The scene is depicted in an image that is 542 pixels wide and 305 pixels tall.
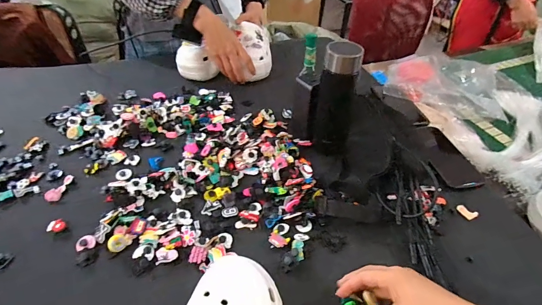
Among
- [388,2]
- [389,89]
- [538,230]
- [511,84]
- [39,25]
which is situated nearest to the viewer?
[538,230]

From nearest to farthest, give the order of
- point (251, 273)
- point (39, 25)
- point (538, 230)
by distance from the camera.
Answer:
point (251, 273) < point (538, 230) < point (39, 25)

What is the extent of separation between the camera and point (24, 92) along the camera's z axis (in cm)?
77.9

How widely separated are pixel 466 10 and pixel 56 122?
1.528m

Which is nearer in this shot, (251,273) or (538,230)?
(251,273)

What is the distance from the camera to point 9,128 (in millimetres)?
642

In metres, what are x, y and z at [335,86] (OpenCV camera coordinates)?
(0.127, -0.131, 0.604)

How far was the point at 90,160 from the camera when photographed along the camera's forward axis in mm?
576

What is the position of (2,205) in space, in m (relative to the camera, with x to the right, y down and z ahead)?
(-0.439, 0.087, 0.500)

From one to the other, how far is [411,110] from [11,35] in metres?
1.396

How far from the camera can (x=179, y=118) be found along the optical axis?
66.1 centimetres

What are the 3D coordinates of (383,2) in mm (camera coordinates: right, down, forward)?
(566, -754, 1537)

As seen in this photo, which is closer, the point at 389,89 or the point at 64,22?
the point at 389,89

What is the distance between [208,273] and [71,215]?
28.6 cm

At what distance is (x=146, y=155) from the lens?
59.3 centimetres

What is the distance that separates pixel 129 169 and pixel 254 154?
0.765 ft

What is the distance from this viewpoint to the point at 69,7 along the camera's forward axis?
1913mm

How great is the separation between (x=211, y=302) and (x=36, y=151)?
1.642 ft

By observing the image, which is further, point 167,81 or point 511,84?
point 511,84

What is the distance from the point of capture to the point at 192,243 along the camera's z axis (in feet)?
1.484

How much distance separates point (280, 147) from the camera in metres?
0.588

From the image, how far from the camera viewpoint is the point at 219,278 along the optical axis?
1.118 feet

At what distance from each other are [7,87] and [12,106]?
0.136 meters
